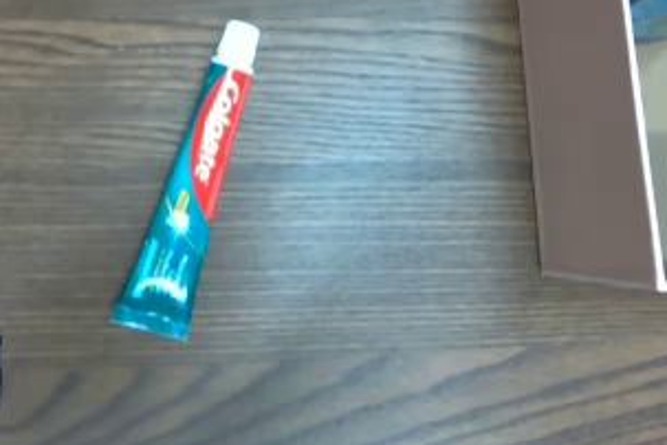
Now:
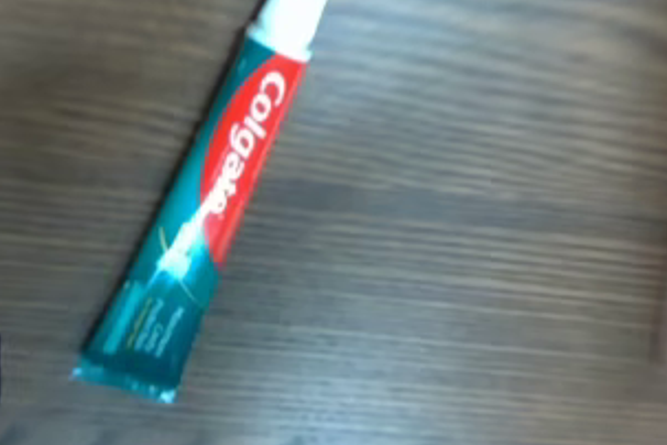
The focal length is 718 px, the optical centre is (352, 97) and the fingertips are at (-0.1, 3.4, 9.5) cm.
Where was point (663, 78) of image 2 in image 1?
[496, 65]
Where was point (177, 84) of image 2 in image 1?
[169, 108]
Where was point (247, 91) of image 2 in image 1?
[215, 94]
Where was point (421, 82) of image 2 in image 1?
[331, 87]
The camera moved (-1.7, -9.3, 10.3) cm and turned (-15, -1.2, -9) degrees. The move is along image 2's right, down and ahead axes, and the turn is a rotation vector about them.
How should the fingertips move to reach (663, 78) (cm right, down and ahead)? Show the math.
In image 1: (496, 65)
Lens distortion: small
With the camera's turn undone = (496, 65) rotated by (15, 1.2, 9) degrees = (537, -104)
Disparity in y = -104 - 78 = -182 px
Pixels from centre = -104 - 97 = -201 px
Depth = (focal length * move down - pixels from centre * move ahead) / disparity = (718 * (-9.3) - (-201) * 10.3) / (-182) = (-6677.4 - (-2070.3)) / (-182) = -4607.1 / (-182) = 25.3 cm
Right of the camera = (x - centre x) * depth / focal length = (663 - 352) * 25.3 / 718 = 11.0 cm
Down from the camera = (y - centre y) * depth / focal length = (78 - 97) * 25.3 / 718 = -0.7 cm
From the fingertips = (right, down, depth) - fingertips = (11.0, -0.7, 25.3) - (-0.1, 3.4, 9.5) = (11.1, -4.1, 15.8) cm
Between the fingers? no
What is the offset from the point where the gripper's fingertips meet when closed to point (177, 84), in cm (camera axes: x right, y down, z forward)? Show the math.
In image 1: (169, 108)
Lens distortion: small
With the camera's turn undone = (169, 108) rotated by (15, 1.2, 9) degrees = (194, -111)
Disparity in y = -111 - 84 = -195 px
Pixels from centre = -111 - 97 = -208 px
Depth = (focal length * move down - pixels from centre * move ahead) / disparity = (718 * (-9.3) - (-208) * 10.3) / (-195) = (-6677.4 - (-2142.4)) / (-195) = -4535 / (-195) = 23.3 cm
Right of the camera = (x - centre x) * depth / focal length = (177 - 352) * 23.3 / 718 = -5.7 cm
Down from the camera = (y - centre y) * depth / focal length = (84 - 97) * 23.3 / 718 = -0.4 cm
From the fingertips = (right, down, depth) - fingertips = (-5.7, -0.4, 23.3) - (-0.1, 3.4, 9.5) = (-5.6, -3.8, 13.8) cm
Between the fingers? no
